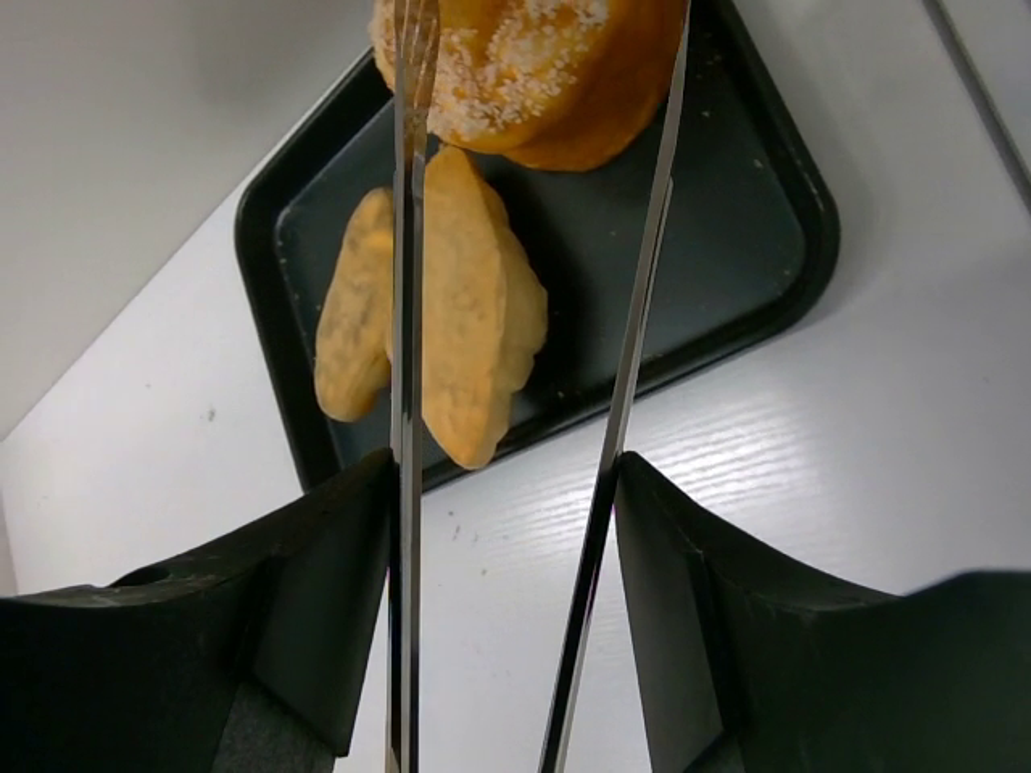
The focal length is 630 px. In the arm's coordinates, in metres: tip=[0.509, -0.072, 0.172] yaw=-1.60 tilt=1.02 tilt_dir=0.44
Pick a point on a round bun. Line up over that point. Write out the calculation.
Round bun: at (550, 84)
Going straight down, the gripper lands at: (727, 424)
Error right in the image ≈ -0.038 m
Error up in the image ≈ 0.126 m
Image right, in the arm's axes = (cos(yaw), sin(yaw)) = (cos(-1.60), sin(-1.60)) = (-0.029, -1.000)
Image up, in the arm's axes = (-sin(yaw), cos(yaw)) = (1.000, -0.029)
Move = error right × image right + error up × image up = -0.038 × (-0.029, -1.000) + 0.126 × (1.000, -0.029) = (0.127, 0.034) m
Target = tip + move = (0.509, -0.072) + (0.127, 0.034) = (0.636, -0.038) m
Length of the move = √(0.127² + 0.034²) = 0.131 m
Already lined up (within 0.02 m)? 0.131 ≥ 0.02, so no
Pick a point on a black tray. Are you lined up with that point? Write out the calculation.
Black tray: at (749, 248)
Going straight down, the gripper lands at: (727, 424)
Error right in the image ≈ 0.010 m
Error up in the image ≈ 0.073 m
Image right, in the arm's axes = (cos(yaw), sin(yaw)) = (cos(-1.60), sin(-1.60)) = (-0.029, -1.000)
Image up, in the arm's axes = (-sin(yaw), cos(yaw)) = (1.000, -0.029)
Move = error right × image right + error up × image up = 0.010 × (-0.029, -1.000) + 0.073 × (1.000, -0.029) = (0.073, -0.012) m
Target = tip + move = (0.509, -0.072) + (0.073, -0.012) = (0.582, -0.084) m
Length of the move = √(0.073² + (-0.012)²) = 0.074 m
Lined up (within 0.02 m)? 0.074 ≥ 0.02, so no
